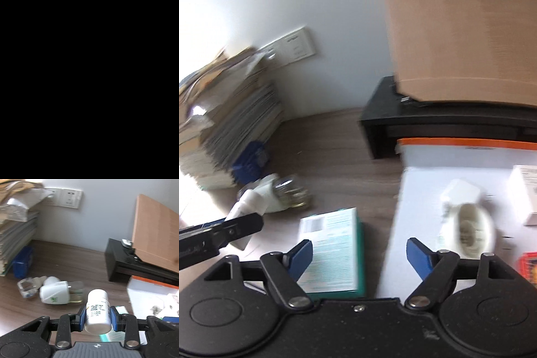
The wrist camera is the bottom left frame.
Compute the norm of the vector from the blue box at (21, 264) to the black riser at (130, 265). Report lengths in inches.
11.8 inches
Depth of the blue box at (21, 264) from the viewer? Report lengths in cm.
24.7 centimetres
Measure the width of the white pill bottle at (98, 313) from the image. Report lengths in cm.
2.9 centimetres
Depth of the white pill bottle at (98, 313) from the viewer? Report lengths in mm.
128 millimetres
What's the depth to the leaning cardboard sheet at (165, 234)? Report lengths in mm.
374 millimetres
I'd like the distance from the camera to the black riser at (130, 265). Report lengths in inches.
13.2 inches
